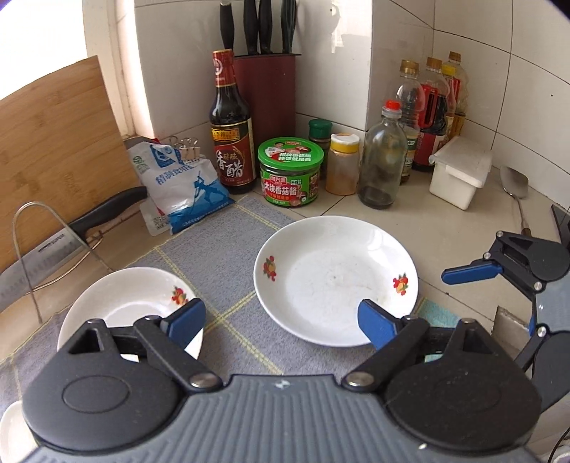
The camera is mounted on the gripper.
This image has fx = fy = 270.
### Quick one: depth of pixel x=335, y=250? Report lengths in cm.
33.4 cm

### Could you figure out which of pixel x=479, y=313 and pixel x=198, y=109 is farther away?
pixel x=198, y=109

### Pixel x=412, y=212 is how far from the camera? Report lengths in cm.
41.0 cm

